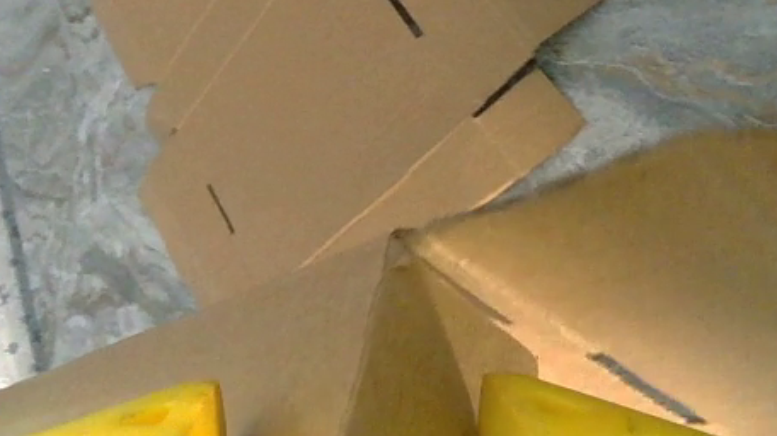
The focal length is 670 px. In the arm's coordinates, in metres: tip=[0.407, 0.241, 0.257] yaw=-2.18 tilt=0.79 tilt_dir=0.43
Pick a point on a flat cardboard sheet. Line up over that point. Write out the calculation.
Flat cardboard sheet: at (326, 38)
Where the gripper would land: (352, 409)
Gap right in the image ≈ -0.204 m
Gap up in the image ≈ 0.084 m
Image right, in the arm's axes = (cos(yaw), sin(yaw)) = (cos(-2.18), sin(-2.18)) = (-0.572, -0.820)
Image up, in the arm's axes = (-sin(yaw), cos(yaw)) = (0.820, -0.572)
Move = gap right × image right + gap up × image up = -0.204 × (-0.572, -0.820) + 0.084 × (0.820, -0.572) = (0.186, 0.119) m
New position = tip + move = (0.407, 0.241) + (0.186, 0.119) = (0.593, 0.360) m
Distance to move = √(0.186² + 0.119²) = 0.221 m
Already lined up (within 0.02 m)? 0.221 ≥ 0.02, so no
